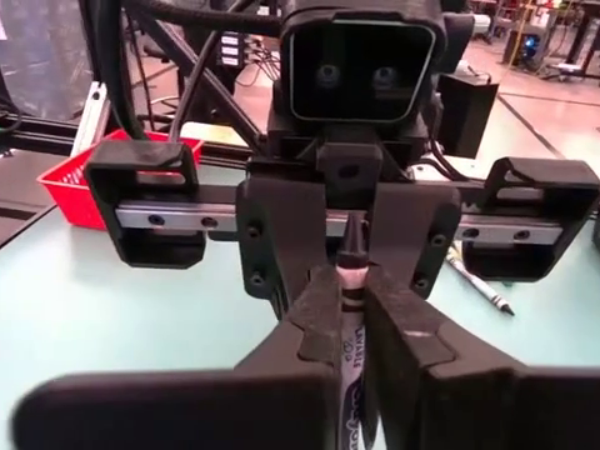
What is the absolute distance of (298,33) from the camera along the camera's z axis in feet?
0.400

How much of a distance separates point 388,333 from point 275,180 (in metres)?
0.070

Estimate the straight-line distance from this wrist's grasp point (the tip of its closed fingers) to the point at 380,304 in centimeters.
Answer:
2.6

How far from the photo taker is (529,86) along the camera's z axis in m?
4.595

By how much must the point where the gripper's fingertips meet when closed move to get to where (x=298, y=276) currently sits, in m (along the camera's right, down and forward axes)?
(-0.015, -0.001, 0.026)

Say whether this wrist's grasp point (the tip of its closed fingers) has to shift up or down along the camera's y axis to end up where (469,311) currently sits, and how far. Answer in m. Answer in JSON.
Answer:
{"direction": "down", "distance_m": 0.060}

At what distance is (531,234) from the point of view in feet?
0.503

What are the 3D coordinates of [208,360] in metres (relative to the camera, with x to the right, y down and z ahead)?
(-0.067, 0.100, 0.302)

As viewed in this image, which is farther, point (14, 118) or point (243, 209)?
point (14, 118)

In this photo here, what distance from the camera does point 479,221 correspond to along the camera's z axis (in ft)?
0.493

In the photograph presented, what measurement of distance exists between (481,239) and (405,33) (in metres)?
0.081

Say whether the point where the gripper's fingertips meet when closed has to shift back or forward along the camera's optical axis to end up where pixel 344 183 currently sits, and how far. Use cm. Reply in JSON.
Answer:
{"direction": "forward", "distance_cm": 3.3}

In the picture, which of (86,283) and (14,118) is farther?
(14,118)

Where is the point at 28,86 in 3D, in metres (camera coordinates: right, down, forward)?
(-1.624, -0.826, 2.472)

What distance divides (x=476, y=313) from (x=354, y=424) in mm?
300

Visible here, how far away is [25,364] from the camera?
290 millimetres

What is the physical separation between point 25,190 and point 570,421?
2.371m

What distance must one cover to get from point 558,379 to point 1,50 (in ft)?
9.613

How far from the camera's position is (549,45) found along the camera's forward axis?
15.930 ft

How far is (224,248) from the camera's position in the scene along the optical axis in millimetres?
420

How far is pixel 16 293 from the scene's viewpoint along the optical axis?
348mm

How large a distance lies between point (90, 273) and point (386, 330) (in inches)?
14.23

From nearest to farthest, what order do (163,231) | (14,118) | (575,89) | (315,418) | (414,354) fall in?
1. (315,418)
2. (414,354)
3. (163,231)
4. (14,118)
5. (575,89)

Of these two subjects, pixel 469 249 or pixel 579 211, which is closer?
pixel 579 211

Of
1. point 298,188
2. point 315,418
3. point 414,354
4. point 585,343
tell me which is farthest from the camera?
point 585,343

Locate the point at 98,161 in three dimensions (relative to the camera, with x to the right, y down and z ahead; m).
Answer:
(-0.064, -0.020, 0.131)

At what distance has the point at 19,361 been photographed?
29.1 cm
